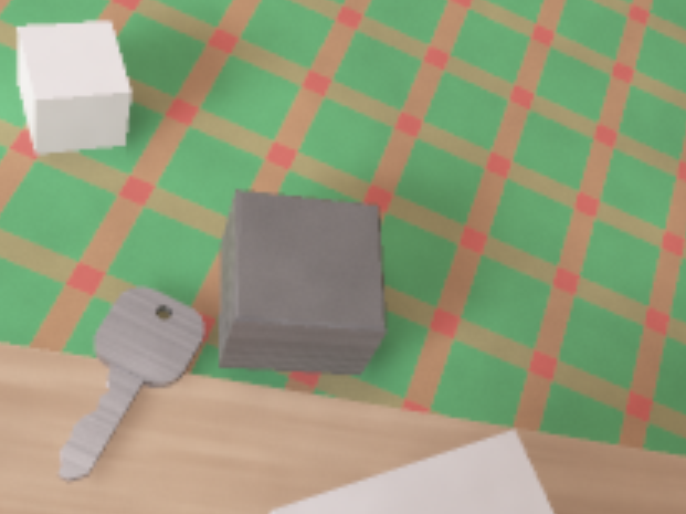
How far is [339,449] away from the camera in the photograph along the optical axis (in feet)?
0.92

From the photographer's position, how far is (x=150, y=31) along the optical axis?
33.4 centimetres

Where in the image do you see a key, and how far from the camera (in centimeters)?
(134, 366), 27.6 centimeters

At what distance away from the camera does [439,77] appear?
35.2 cm

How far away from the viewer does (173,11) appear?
339 millimetres
